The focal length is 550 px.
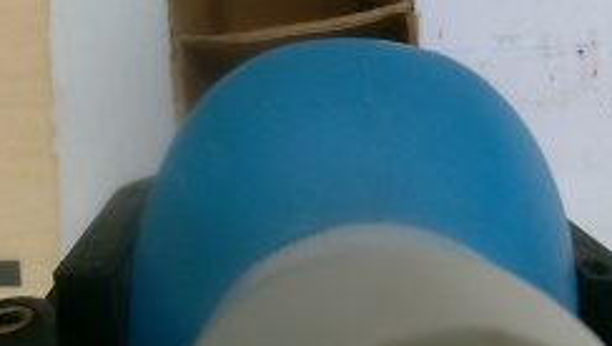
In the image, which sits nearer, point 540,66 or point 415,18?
point 415,18

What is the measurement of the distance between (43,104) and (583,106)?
391mm

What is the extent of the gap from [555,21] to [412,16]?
8.22 inches

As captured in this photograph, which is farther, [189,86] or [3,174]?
[3,174]

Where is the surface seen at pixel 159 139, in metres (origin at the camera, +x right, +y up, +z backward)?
(-0.107, 0.025, -0.390)

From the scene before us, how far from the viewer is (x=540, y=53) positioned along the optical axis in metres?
0.383

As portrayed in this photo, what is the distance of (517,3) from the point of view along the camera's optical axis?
1.252ft

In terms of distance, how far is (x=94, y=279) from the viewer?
0.266 ft

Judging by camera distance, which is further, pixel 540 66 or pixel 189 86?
pixel 540 66

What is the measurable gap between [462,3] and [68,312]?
0.360 metres

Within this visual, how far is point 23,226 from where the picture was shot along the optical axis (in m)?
0.413

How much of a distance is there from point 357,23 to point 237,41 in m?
0.049

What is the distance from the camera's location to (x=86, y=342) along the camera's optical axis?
0.082 m

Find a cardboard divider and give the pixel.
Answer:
(299, 18)

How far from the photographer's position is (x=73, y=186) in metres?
0.395

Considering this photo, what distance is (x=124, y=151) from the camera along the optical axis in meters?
0.391

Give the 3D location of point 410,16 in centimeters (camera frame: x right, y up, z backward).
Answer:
(4.1, 6.2, -22.1)

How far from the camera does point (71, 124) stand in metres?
0.392
